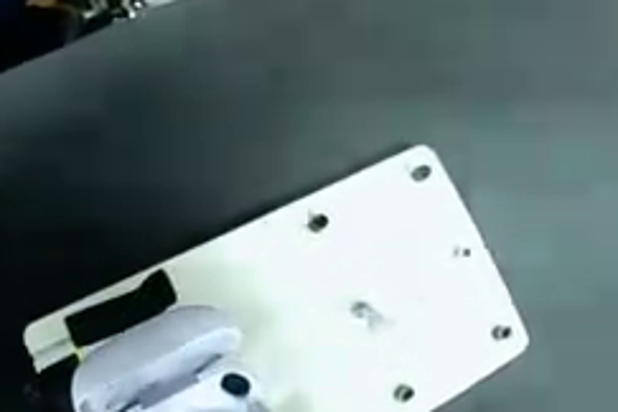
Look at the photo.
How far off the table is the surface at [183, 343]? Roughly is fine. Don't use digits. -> eight inches
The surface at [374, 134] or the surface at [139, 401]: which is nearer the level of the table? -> the surface at [374, 134]
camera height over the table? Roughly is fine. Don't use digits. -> thirteen inches
